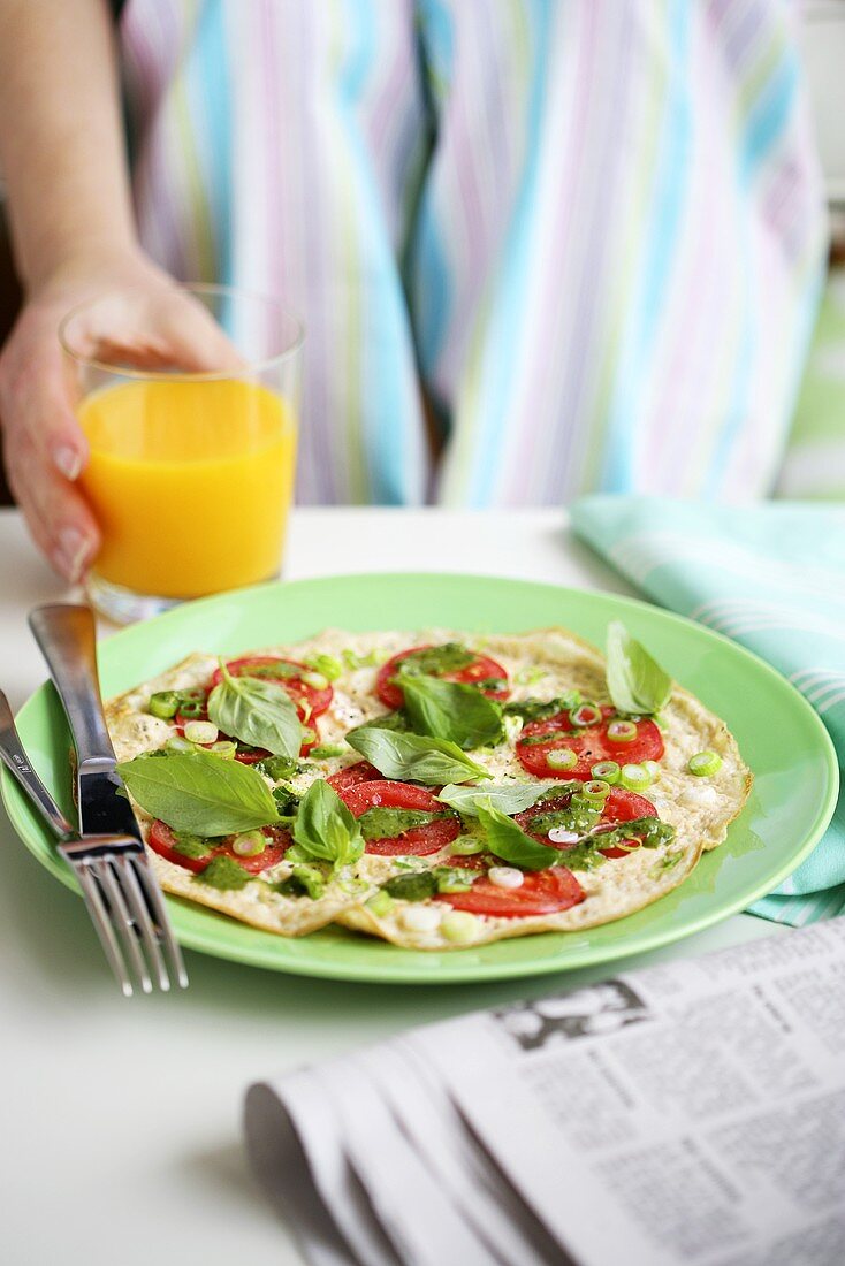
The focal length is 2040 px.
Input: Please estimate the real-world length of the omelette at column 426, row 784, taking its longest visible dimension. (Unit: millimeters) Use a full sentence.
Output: The longest measurement of the omelette at column 426, row 784 is around 184 mm.
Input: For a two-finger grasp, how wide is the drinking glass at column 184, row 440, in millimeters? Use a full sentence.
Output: To grasp the drinking glass at column 184, row 440, the gripper must open about 79 mm.
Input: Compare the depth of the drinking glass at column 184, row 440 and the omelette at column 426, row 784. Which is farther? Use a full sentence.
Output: For the drinking glass at column 184, row 440 versus the omelette at column 426, row 784, the deeper object is the drinking glass.
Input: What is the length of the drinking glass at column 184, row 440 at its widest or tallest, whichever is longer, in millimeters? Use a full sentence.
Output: The real-world length of the drinking glass at column 184, row 440 comes to approximately 120 mm.
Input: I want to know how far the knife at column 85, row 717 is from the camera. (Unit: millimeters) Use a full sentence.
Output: The knife at column 85, row 717 has a depth from the camera of 623 mm.
